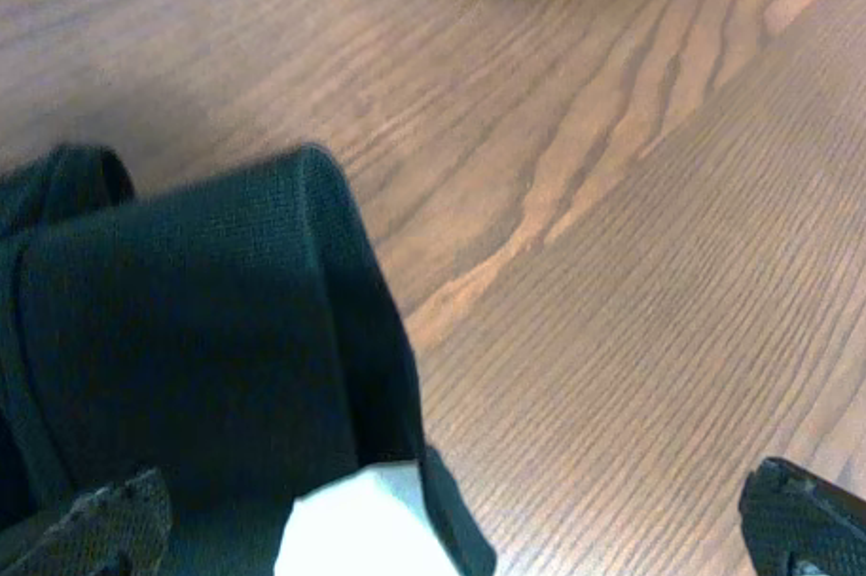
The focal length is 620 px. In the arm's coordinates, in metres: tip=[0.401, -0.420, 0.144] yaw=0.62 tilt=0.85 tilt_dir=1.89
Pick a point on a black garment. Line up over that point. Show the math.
Black garment: pixel (108, 281)
Spot straight below the gripper: (323, 494)
Offset right in the picture ~ -0.070 m
Offset up in the picture ~ 0.052 m
Picture right, in the arm's axes = (cos(yaw), sin(yaw)) = (cos(0.62), sin(0.62)) = (0.814, 0.581)
Picture up, in the arm's axes = (-sin(yaw), cos(yaw)) = (-0.581, 0.814)
Move = offset right * picture right + offset up * picture up = -0.070 * (0.814, 0.581) + 0.052 * (-0.581, 0.814) = (-0.087, 0.002) m
New position = tip + move = (0.401, -0.420) + (-0.087, 0.002) = (0.314, -0.418) m
Distance to move = sqrt((-0.087)**2 + 0.002**2) = 0.087 m
Lined up already (within 0.02 m)? 0.087 >= 0.02, so no
